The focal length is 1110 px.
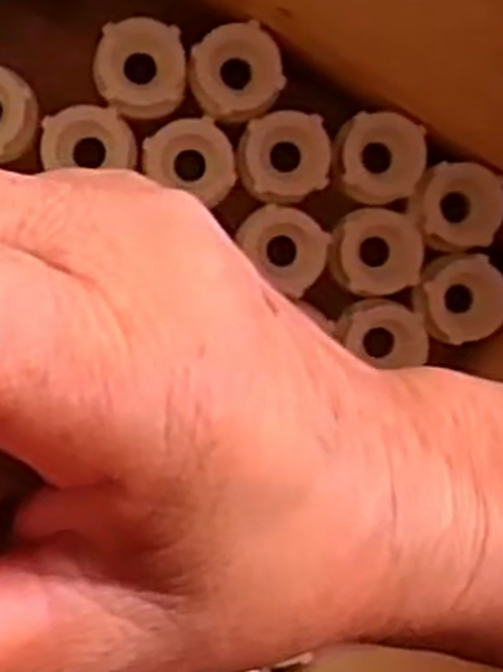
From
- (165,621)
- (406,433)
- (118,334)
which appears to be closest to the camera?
(118,334)

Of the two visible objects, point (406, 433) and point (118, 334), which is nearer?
point (118, 334)

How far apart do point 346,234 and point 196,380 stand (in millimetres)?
348

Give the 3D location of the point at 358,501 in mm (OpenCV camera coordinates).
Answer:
(16, 25, 170)

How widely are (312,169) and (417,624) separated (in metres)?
0.318

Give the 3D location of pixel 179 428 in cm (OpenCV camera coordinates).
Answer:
(-0.9, 1.1, 13.6)

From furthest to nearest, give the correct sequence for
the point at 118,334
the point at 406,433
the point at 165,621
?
the point at 406,433 > the point at 165,621 > the point at 118,334

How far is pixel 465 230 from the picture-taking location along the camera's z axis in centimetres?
50.3

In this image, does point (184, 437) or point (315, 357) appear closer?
point (184, 437)

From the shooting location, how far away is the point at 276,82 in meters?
0.473

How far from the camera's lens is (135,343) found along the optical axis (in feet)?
0.440

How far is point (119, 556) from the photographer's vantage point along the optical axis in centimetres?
15.0

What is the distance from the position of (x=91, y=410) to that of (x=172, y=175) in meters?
0.362

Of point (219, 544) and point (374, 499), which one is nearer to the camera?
point (219, 544)

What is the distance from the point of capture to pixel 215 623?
0.516 feet

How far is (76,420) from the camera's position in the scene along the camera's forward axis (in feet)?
0.430

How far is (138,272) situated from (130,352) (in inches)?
0.49

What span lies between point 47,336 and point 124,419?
1.3cm

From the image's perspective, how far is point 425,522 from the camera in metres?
0.183

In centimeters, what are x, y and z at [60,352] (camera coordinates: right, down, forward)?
(-2.2, 0.2, 12.9)

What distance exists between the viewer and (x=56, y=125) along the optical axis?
1.522 feet

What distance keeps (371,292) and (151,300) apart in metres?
0.353

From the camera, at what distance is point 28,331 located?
128 mm
